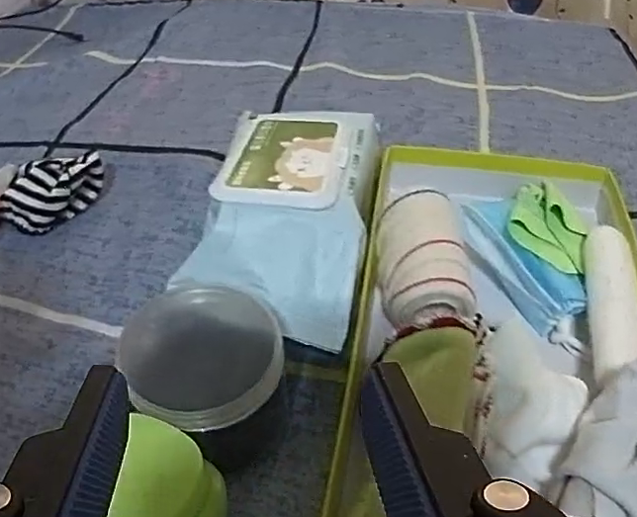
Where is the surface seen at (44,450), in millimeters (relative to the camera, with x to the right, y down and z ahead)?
(-43, 32, 87)

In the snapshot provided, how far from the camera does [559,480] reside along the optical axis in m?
0.220

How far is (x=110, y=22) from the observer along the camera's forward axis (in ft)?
2.116

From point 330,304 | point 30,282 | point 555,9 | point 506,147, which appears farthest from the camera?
point 555,9

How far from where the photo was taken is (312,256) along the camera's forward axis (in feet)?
0.941

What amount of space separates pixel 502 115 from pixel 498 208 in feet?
0.536

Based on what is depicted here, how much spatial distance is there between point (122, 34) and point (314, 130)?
0.385 metres

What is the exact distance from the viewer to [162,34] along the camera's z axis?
0.600m

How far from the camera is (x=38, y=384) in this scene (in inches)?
11.77

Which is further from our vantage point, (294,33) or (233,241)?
(294,33)

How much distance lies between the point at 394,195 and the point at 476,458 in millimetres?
313

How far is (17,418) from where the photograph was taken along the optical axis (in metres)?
0.283

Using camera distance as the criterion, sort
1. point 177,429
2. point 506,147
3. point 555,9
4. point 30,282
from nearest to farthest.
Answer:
point 177,429
point 30,282
point 506,147
point 555,9

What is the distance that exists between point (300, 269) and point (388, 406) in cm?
18.2

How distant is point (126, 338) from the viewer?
250mm

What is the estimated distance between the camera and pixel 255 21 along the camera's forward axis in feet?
2.009

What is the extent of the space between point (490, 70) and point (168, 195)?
318 mm

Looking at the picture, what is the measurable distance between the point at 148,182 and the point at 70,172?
2.40 inches

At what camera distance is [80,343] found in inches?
12.55

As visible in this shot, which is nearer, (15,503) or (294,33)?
(15,503)

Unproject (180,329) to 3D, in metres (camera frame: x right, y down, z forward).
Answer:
(-0.059, 0.031, 0.259)

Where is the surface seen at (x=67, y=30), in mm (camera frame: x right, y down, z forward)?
(-293, -271, 643)
